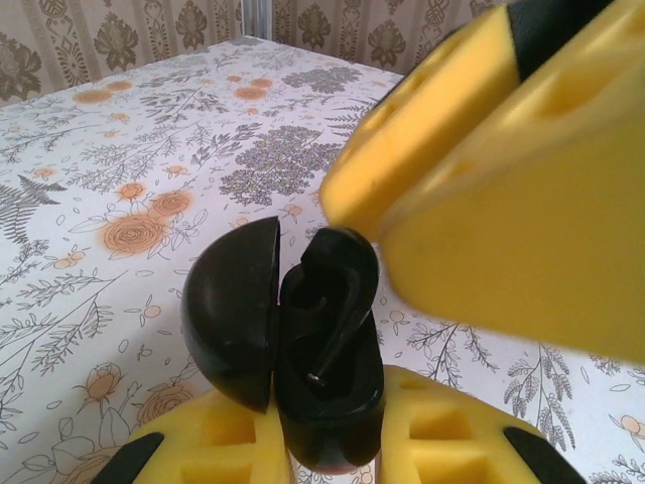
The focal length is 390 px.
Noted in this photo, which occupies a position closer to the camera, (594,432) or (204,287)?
(204,287)

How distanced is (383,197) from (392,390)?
42 millimetres

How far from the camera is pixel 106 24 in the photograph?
513 millimetres

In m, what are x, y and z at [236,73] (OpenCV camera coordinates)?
(-0.125, -0.237, 0.547)

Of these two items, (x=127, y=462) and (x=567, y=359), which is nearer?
(x=127, y=462)

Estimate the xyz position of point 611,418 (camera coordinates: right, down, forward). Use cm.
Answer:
(15.2, 9.4, 20.6)

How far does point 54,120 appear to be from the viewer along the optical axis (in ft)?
1.313

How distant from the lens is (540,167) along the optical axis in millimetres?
40

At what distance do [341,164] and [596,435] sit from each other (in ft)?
0.685

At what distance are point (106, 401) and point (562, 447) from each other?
8.93 inches

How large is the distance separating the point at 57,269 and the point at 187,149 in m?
0.172

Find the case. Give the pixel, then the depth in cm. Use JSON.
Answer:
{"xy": [333, 394], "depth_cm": 6.9}

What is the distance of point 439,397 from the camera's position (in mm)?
71

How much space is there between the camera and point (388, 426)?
0.064 m

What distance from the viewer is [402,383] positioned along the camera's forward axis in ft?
0.256

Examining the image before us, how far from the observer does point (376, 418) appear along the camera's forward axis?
2.63 inches

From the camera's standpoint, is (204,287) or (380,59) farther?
(380,59)

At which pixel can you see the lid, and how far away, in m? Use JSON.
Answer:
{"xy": [233, 314], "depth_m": 0.064}

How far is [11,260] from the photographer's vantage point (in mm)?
254
